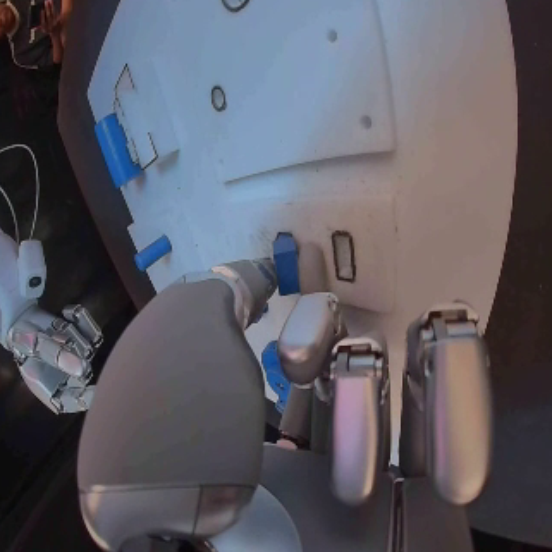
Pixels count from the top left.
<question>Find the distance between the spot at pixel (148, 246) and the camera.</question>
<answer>8.4 in</answer>
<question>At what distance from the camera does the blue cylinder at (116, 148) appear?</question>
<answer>7.4 in</answer>
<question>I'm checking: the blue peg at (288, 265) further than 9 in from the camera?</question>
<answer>No</answer>
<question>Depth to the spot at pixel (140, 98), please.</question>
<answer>5.8 in</answer>
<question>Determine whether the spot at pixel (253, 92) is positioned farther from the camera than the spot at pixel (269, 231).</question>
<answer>No</answer>
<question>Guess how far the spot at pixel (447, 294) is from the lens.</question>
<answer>4.2 in</answer>
